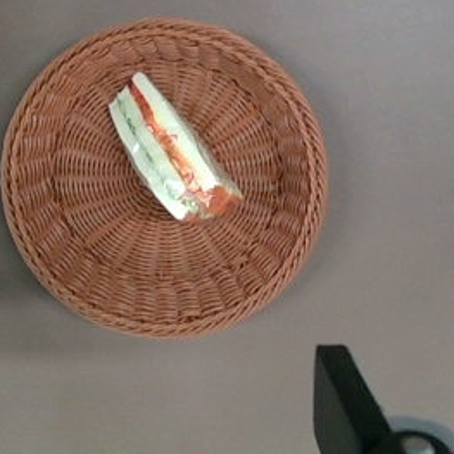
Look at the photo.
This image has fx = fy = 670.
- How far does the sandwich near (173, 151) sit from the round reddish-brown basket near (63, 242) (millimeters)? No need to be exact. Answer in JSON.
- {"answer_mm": 171}
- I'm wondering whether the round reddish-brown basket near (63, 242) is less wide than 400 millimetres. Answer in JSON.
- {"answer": true}
